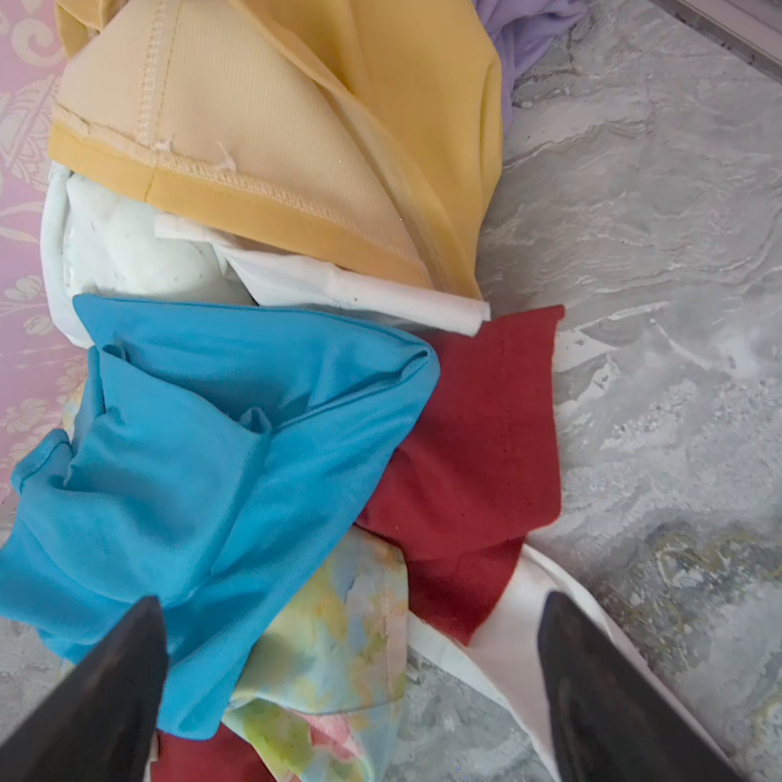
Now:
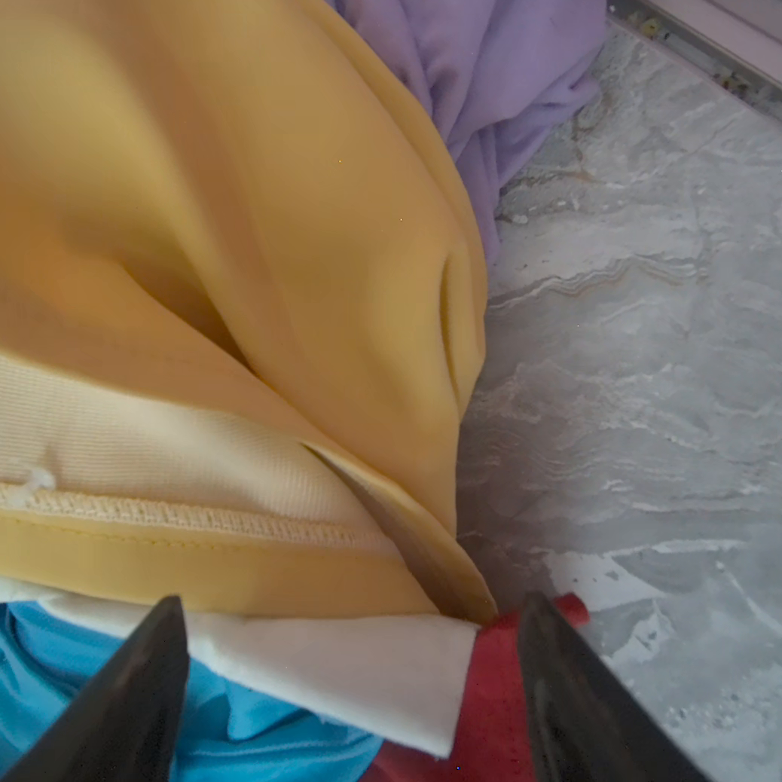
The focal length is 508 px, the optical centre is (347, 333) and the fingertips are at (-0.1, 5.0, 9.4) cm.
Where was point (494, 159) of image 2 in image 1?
[513, 56]
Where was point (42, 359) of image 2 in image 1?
[275, 34]
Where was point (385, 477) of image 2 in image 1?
[436, 196]
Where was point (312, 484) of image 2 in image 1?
[384, 209]
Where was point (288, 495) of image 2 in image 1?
[368, 211]
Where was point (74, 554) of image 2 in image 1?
[245, 213]
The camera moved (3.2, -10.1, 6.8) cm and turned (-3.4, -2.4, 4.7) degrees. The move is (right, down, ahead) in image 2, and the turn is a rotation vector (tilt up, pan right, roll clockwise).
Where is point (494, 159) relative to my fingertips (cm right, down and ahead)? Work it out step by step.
Match in image 1: (513, 56)
Lens distortion: small, but non-square pixels can throw off triangulation
Depth by eye ~ 18.7 cm
Right of the camera ~ 5.4 cm
Down from the camera ~ -6.0 cm
Offset = (right, down, depth) - fingertips = (5.4, -6.0, 18.7) - (-0.1, 5.0, 9.4) = (5.5, -11.0, 9.3) cm
Would closing now pinch that exact spot? no
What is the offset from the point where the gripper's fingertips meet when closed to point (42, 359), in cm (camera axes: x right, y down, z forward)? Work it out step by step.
Match in image 1: (275, 34)
Lens distortion: small, but non-square pixels can throw off triangulation
Depth by eye ~ 9.2 cm
Right of the camera = (x - centre x) * depth / focal length = (42 - 347) * 9.2 / 508 = -5.5 cm
Down from the camera = (y - centre y) * depth / focal length = (359 - 333) * 9.2 / 508 = 0.5 cm
Offset = (right, down, depth) - fingertips = (-5.5, 0.5, 9.2) - (-0.1, 5.0, 9.4) = (-5.4, -4.5, -0.2) cm
Would closing now pinch that exact spot? no
